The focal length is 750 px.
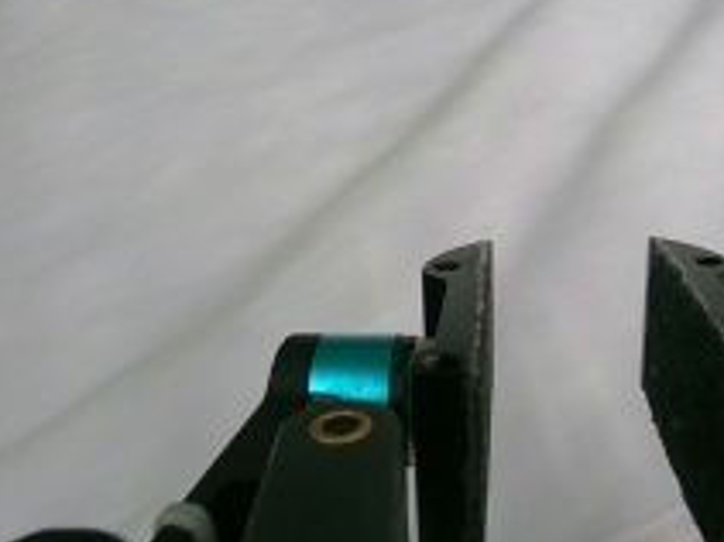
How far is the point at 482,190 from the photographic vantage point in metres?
0.21

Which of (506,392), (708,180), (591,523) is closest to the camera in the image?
(591,523)

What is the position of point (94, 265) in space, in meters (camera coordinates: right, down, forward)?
(-0.073, -0.001, 0.224)

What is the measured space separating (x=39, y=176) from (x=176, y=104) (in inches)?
1.84

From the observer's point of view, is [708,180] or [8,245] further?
[8,245]

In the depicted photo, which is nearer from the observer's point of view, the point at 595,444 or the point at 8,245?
the point at 595,444

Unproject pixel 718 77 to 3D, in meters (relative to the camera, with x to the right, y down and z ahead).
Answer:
(0.108, -0.059, 0.212)

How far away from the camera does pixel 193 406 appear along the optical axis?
0.622 feet

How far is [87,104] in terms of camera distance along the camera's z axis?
26.7 centimetres

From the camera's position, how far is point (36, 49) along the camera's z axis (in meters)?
0.29

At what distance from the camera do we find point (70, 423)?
19.5 centimetres

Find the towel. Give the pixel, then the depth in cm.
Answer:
(454, 87), 23.5 cm

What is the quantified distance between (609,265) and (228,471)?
5.34 inches

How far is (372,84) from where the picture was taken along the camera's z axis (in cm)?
24.3

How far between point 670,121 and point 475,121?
5.8 cm

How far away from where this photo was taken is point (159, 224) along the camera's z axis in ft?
0.74

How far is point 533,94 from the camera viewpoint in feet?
0.74
